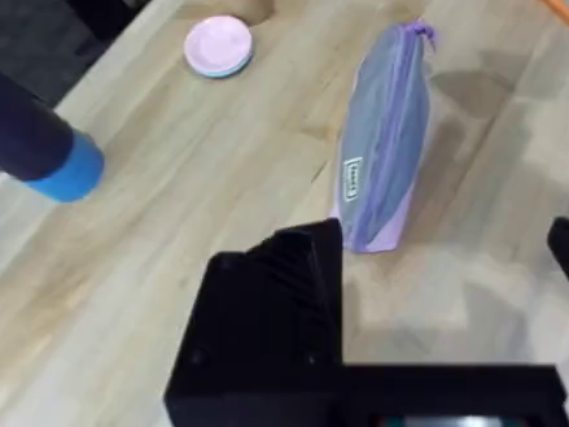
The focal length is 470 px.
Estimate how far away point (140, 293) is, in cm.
47.0
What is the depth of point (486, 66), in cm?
53.4
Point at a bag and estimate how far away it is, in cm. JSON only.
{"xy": [384, 135], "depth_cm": 41.8}
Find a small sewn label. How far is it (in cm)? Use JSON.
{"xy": [351, 165], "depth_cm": 43.4}
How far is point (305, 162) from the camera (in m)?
0.51
